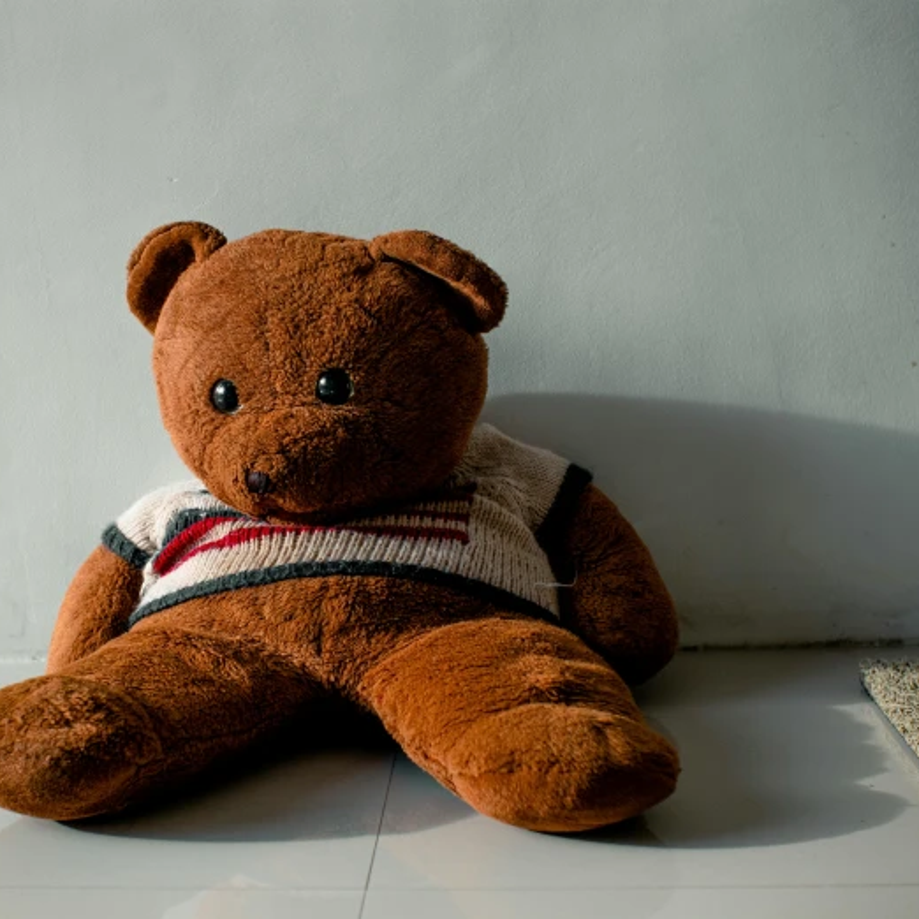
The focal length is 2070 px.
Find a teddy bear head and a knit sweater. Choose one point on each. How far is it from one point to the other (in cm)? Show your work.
Teddy bear head: pixel (316, 363), depth ≈ 119.2 cm
Knit sweater: pixel (372, 541), depth ≈ 122.0 cm
Offset in the image plane ≈ 10.9 cm
Depth offset = 122.0 − 119.2 = 2.8 cm
Distance = √(offset in the image plane² + depth offset²) = √(10.9² + 2.8²) = 11.3 cm
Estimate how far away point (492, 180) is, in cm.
136.9
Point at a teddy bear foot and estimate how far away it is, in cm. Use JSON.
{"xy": [562, 768], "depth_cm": 103.8}
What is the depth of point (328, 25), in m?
1.37
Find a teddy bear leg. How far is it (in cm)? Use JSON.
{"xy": [124, 722], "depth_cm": 108.9}
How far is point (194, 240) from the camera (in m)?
1.27
